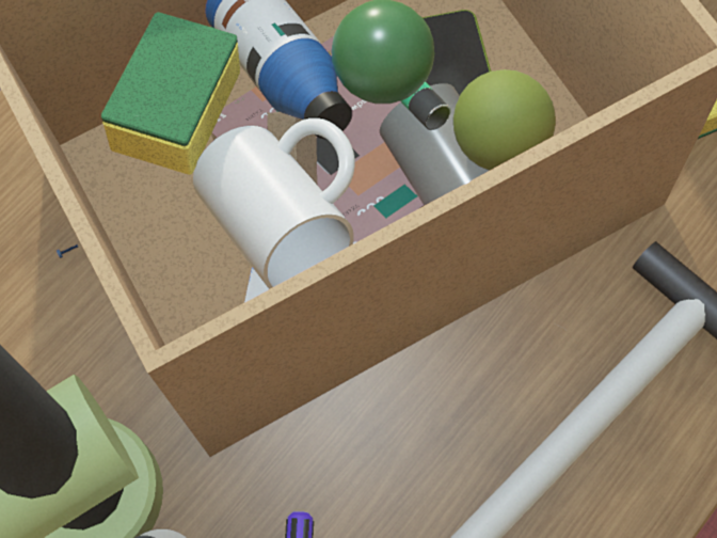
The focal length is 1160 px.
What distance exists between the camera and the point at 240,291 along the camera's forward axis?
0.889 metres

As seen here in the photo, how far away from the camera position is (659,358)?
0.836 m

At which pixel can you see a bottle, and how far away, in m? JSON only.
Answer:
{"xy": [283, 59], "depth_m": 0.766}

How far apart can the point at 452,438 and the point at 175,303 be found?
235 mm

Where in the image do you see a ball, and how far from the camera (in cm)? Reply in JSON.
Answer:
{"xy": [382, 51], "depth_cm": 71.6}

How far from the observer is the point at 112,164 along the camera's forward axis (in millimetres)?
933

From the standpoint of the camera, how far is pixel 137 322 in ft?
2.138

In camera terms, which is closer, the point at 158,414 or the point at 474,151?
the point at 474,151

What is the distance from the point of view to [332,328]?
29.18 inches

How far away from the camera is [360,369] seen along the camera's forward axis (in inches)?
33.67

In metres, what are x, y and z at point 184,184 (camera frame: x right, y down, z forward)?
(-0.140, -0.068, 0.924)

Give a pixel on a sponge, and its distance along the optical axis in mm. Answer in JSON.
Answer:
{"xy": [172, 93], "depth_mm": 739}

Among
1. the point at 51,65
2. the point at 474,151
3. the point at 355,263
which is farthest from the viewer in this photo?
the point at 51,65

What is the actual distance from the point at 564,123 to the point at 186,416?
0.397m

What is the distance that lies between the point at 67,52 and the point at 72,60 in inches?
0.42

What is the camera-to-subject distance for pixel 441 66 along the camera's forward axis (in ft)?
3.101

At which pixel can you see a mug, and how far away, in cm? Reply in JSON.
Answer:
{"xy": [275, 199], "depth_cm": 71.5}

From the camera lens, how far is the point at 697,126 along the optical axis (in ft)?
2.559

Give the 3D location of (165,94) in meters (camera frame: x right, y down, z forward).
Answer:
(-0.123, -0.112, 0.739)

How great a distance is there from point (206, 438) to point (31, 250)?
0.757ft
